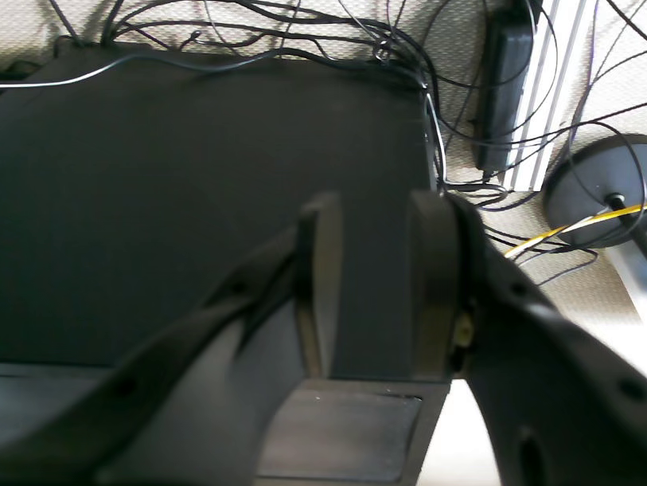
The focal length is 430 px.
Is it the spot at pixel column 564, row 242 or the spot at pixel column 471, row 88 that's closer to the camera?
the spot at pixel column 471, row 88
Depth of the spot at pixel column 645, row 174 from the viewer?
~0.631 m
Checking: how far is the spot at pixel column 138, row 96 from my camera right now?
~0.516 m
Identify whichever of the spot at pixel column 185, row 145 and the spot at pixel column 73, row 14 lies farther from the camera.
the spot at pixel column 73, row 14
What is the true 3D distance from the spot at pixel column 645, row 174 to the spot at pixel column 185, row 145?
~0.676 m
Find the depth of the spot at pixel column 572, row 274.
~0.786 m
